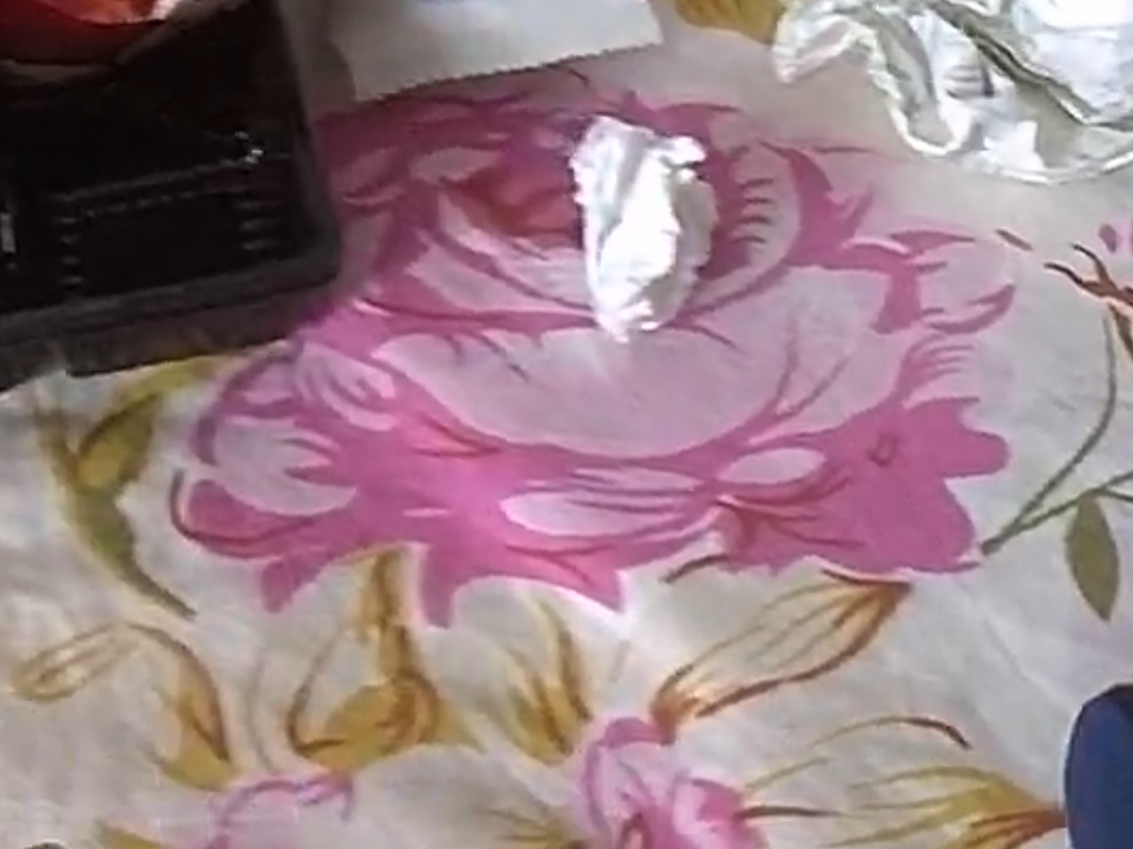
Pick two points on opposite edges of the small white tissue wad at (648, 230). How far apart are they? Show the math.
Actual size ≈ 3.8 cm
Edge pixels: (633, 126), (662, 325)
Size in pixels = √((662 − 633)² + (325 − 126)²) = 201 px
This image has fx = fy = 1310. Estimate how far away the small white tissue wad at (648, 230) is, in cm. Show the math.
Depth = focal length × actual size ÷ size in pixels = 1310 × 3.8 ÷ 201 = 24.8 cm
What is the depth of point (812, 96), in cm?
30.2
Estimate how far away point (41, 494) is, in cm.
22.0
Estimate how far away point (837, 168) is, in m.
0.290
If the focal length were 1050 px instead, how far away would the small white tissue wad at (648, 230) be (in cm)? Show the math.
Depth = focal length × actual size ÷ size in pixels = 1050 × 3.8 ÷ 201 = 19.9 cm
